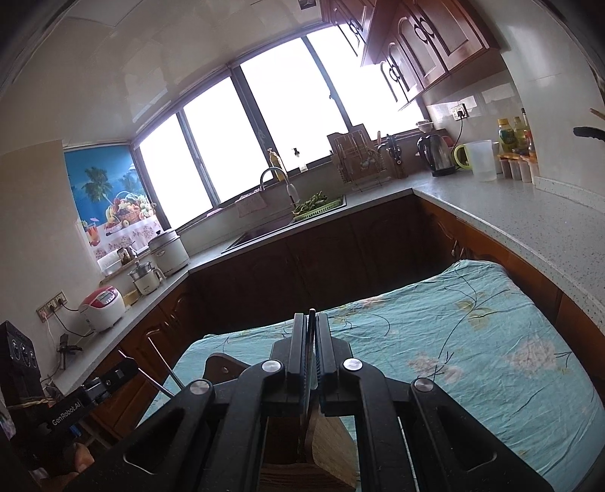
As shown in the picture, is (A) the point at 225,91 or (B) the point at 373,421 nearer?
(B) the point at 373,421

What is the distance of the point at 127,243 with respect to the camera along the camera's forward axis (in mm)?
1459

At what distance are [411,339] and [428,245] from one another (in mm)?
795

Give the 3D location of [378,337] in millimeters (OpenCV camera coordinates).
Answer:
(110, 121, 334)

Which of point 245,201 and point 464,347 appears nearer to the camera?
point 464,347

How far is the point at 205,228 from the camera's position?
1.717m

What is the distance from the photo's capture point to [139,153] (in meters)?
1.652

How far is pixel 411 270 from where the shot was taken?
3.502 feet

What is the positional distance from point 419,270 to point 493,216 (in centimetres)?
68.8

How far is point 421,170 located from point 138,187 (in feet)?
7.587

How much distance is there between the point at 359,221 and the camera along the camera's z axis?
3.366 feet

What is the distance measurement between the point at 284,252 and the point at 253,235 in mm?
318

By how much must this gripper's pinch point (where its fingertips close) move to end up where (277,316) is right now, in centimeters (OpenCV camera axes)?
(-16.8, 28.8, 114.7)

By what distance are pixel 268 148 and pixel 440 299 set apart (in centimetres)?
156.5

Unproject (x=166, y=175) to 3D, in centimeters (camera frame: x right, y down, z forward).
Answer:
(-127.2, -76.1, 173.2)

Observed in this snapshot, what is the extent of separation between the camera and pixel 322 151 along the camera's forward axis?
152.1cm

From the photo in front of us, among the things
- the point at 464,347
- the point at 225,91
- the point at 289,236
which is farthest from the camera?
the point at 225,91

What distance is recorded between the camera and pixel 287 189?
1.466 meters

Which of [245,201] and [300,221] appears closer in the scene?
[300,221]

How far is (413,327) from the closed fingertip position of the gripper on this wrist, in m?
0.257

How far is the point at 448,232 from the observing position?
2.242 ft

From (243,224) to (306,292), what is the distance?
77.7 centimetres

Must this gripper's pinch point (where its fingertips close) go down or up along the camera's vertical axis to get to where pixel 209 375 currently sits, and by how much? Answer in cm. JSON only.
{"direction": "down", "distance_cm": 6.0}

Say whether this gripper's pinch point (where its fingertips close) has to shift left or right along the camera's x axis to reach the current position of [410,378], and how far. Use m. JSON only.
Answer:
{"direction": "right", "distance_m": 0.128}

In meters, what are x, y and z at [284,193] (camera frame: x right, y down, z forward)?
(-0.153, -0.448, 1.536)

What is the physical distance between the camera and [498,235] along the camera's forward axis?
351 mm

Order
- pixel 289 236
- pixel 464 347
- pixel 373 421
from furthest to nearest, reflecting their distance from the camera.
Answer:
pixel 289 236
pixel 464 347
pixel 373 421
